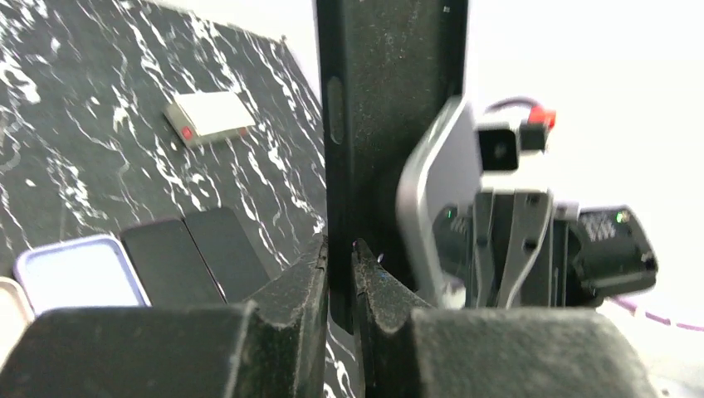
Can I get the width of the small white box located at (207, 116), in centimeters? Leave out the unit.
6.6
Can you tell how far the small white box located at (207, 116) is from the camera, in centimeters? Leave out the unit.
45.6
